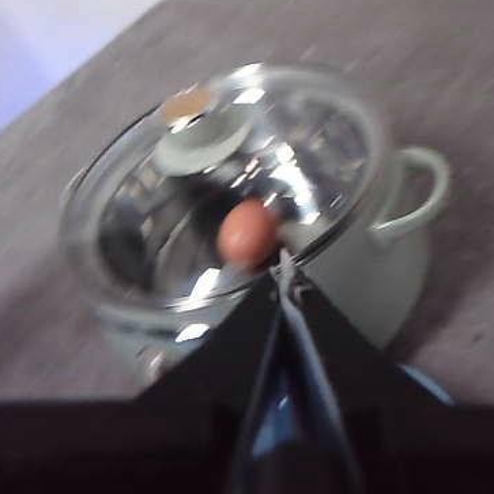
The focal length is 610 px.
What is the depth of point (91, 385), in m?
0.500
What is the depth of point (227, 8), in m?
0.983
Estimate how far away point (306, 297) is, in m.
0.114
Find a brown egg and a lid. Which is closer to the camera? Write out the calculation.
Brown egg: at (249, 229), depth ≈ 46.2 cm
Lid: at (289, 139), depth ≈ 51.0 cm
Comparison: 46.2 < 51.0
Closer to the camera: brown egg
